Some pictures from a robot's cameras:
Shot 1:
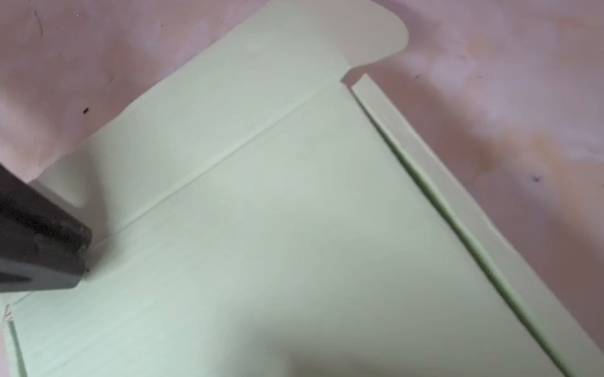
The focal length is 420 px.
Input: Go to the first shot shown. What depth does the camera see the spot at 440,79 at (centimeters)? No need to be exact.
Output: About 19cm.
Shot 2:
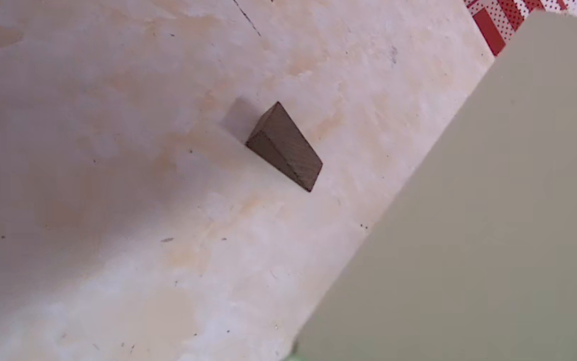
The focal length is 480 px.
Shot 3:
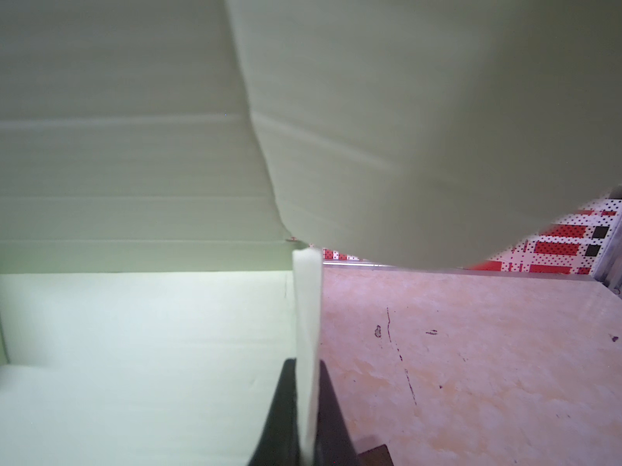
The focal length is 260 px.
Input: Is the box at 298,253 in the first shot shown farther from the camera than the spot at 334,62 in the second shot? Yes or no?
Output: No.
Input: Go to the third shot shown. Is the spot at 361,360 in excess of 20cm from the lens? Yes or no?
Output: Yes.
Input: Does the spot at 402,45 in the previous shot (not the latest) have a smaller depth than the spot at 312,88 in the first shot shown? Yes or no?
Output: No.
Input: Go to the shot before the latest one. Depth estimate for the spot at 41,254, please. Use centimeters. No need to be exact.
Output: About 29cm.
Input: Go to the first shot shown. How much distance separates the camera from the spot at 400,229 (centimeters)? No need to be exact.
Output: About 13cm.
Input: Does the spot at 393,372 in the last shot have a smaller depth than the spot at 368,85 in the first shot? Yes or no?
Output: No.
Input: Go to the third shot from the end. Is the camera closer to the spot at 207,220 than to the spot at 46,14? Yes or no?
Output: Yes.
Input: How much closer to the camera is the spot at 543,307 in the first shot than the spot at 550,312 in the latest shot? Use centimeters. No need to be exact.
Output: 30cm.
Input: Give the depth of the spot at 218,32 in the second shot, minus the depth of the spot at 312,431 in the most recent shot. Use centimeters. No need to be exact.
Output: 33cm.
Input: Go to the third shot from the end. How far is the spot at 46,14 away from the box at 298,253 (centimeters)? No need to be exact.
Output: About 22cm.
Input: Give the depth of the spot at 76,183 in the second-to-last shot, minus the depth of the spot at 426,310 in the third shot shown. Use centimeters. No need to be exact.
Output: -12cm.
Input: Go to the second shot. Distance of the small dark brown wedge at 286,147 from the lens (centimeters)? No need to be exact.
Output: About 37cm.
